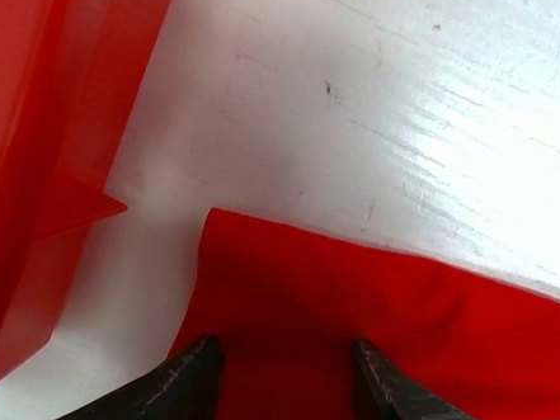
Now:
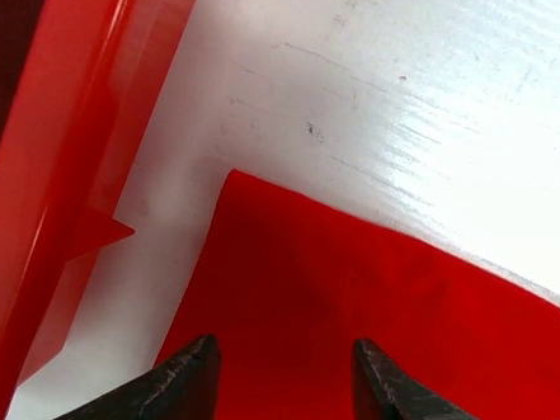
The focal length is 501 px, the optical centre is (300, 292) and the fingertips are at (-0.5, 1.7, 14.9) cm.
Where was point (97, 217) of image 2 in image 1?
[81, 190]
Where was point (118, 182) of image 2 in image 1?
[107, 151]
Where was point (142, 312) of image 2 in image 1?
[139, 308]
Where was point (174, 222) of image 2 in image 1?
[172, 202]
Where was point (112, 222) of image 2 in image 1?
[101, 196]
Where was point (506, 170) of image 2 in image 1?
[555, 137]
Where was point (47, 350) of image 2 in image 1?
[29, 341]
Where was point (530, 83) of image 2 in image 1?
out of view
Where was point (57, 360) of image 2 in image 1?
[45, 353]
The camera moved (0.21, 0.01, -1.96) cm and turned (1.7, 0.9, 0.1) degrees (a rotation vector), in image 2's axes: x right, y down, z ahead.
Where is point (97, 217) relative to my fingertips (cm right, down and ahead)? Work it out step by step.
Same point in image 1: (81, 190)
Lens distortion: small
Corrected for the turn = (81, 190) rotated by (-1.7, -0.9, -0.1) degrees = (73, 205)
Disparity in x = 73 - 97 = -24 px
Pixels from centre = 73 - 300 = -227 px
Depth = (focal length * move right - pixels from centre * move ahead) / disparity = (501 * 0.21 - (-227) * (-1.96)) / (-24) = (105.21 - 444.92) / (-24) = -339.71 / (-24) = 14.2 cm
Right of the camera = (x - centre x) * depth / focal length = (97 - 300) * 14.2 / 501 = -5.8 cm
Down from the camera = (y - centre y) * depth / focal length = (217 - 292) * 14.2 / 501 = -2.1 cm
From the fingertips = (right, down, depth) - fingertips = (-5.8, -2.1, 14.2) - (-0.5, 1.7, 14.9) = (-5.3, -3.8, -0.7) cm
Between the fingers? no
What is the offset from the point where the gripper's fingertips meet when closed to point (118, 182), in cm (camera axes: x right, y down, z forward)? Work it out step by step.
Same point in image 1: (107, 151)
Lens distortion: small
Corrected for the turn = (107, 151) rotated by (-1.7, -0.9, -0.1) degrees = (99, 166)
Disparity in x = 99 - 118 = -19 px
Pixels from centre = 99 - 300 = -201 px
Depth = (focal length * move right - pixels from centre * move ahead) / disparity = (501 * 0.21 - (-201) * (-1.96)) / (-19) = (105.21 - 393.96) / (-19) = -288.75 / (-19) = 15.2 cm
Right of the camera = (x - centre x) * depth / focal length = (118 - 300) * 15.2 / 501 = -5.5 cm
Down from the camera = (y - centre y) * depth / focal length = (182 - 292) * 15.2 / 501 = -3.3 cm
From the fingertips = (right, down, depth) - fingertips = (-5.5, -3.3, 15.2) - (-0.5, 1.7, 14.9) = (-5.0, -5.0, 0.3) cm
Between the fingers? no
